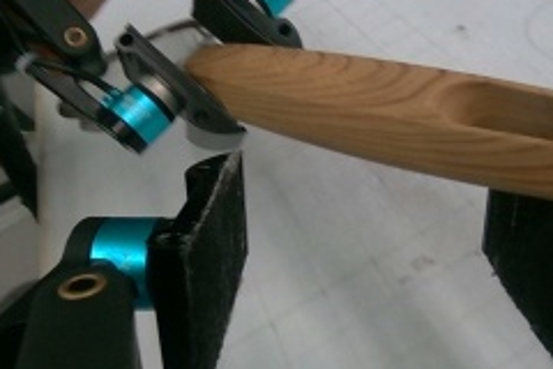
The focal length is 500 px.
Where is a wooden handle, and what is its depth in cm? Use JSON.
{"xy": [503, 134], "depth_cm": 8.2}
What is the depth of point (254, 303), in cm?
21.0
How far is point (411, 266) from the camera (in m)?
0.197
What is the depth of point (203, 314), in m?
0.076
